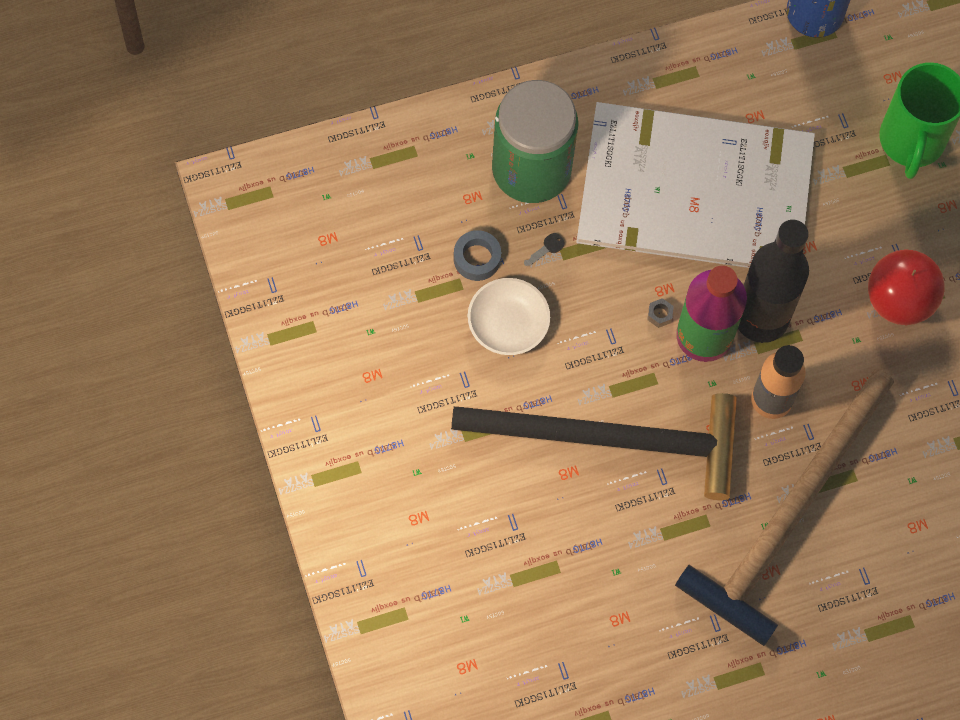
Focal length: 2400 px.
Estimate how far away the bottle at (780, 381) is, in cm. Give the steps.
Real size ≈ 4.2 cm
Edge pixels: (760, 373), (798, 389)
Apparent size = √((798 - 760)² + (389 - 373)²) = 41 px
Distance from the camera = focal length × real size / apparent size = 2400 × 4.2 / 41 = 245.9 cm
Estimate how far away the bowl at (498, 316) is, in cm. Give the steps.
Real size ≈ 8.7 cm
Edge pixels: (468, 316), (549, 316)
Apparent size = 549 - 468 = 81 px
Distance from the camera = focal length × real size / apparent size = 2400 × 8.7 / 81 = 257.8 cm
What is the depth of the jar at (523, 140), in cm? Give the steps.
Real size ≈ 8.5 cm
Edge pixels: (494, 138), (575, 144)
Apparent size = √((575 - 494)² + (144 - 138)²) = 81 px
Distance from the camera = focal length × real size / apparent size = 2400 × 8.5 / 81 = 251.9 cm
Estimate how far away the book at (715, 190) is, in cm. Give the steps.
Real size ≈ 24.3 cm
Edge pixels: (586, 172), (806, 203)
Apparent size = √((806 - 586)² + (203 - 172)²) = 222 px
Distance from the camera = focal length × real size / apparent size = 2400 × 24.3 / 222 = 262.7 cm
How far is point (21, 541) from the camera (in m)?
3.440
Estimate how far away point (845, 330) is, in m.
2.585
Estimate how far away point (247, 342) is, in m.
2.563
